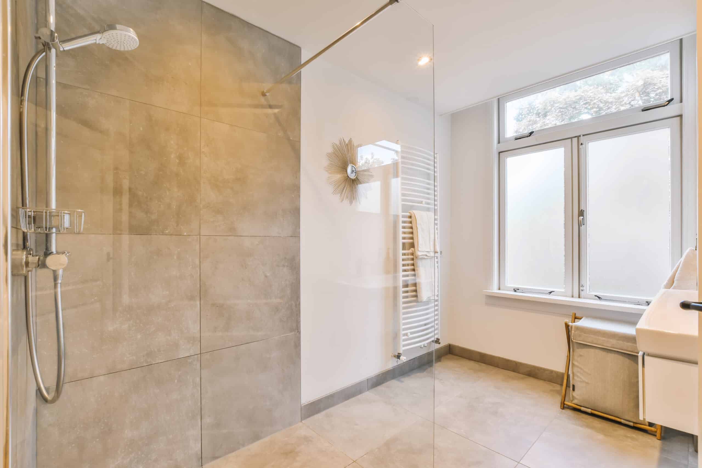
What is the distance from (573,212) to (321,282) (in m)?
2.06

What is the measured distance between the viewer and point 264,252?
1.82m

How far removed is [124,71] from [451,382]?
9.32 feet

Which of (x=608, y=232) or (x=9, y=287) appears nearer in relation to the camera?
(x=9, y=287)

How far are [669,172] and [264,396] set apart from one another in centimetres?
291

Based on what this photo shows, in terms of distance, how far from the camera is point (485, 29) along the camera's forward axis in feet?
6.00

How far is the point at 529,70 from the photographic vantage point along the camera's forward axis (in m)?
2.28

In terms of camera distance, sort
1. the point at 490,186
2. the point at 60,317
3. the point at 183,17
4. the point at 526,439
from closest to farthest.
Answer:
the point at 60,317
the point at 183,17
the point at 526,439
the point at 490,186

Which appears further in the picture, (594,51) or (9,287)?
(594,51)

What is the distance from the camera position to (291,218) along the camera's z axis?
6.31 ft

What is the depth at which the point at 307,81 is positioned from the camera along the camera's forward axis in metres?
1.96

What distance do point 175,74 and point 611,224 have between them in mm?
2932

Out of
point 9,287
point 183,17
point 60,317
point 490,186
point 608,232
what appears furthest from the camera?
point 490,186

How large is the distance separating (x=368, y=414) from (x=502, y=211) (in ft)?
6.95

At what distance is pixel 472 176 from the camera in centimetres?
311

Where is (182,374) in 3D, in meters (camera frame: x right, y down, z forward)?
(-0.81, 0.67, 1.55)

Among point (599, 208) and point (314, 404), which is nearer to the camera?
point (314, 404)

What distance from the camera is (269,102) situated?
1838mm

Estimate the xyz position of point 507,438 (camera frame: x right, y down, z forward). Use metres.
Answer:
(0.89, 1.17, 1.86)

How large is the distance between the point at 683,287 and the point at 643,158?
3.21ft

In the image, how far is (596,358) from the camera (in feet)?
6.76

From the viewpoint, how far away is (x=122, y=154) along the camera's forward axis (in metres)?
1.38

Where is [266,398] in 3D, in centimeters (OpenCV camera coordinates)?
(-47, 92, 183)
